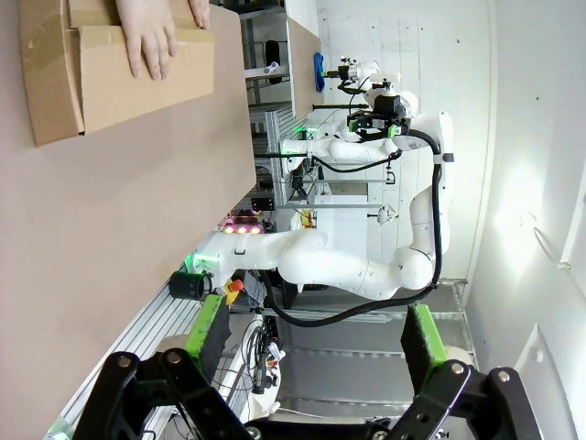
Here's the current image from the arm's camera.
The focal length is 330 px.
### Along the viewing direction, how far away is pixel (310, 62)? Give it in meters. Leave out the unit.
2.09

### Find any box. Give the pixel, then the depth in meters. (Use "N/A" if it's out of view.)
(119, 78), 0.35 meters

